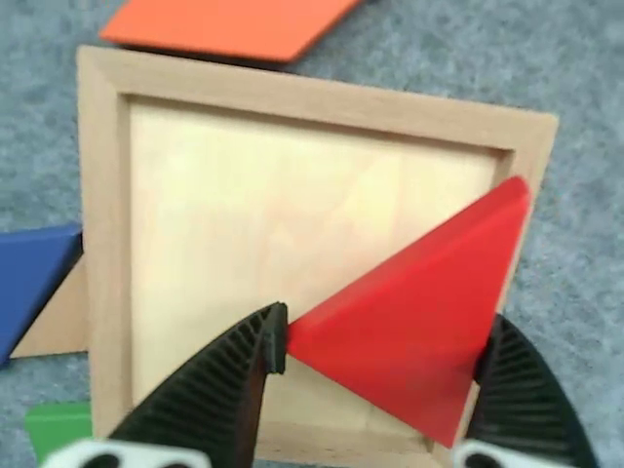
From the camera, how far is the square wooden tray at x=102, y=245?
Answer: Somewhere near 12.8 centimetres.
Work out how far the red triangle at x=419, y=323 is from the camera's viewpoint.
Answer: I'd say 10.7 centimetres.
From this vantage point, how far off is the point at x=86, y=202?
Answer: The camera is 12.4 centimetres from the point at x=86, y=202.
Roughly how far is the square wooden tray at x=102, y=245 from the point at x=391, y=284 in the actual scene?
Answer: It comes to 8.5 centimetres.
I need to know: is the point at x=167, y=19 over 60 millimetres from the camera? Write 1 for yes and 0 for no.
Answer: 1
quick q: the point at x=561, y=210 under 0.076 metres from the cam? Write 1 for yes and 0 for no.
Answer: 0
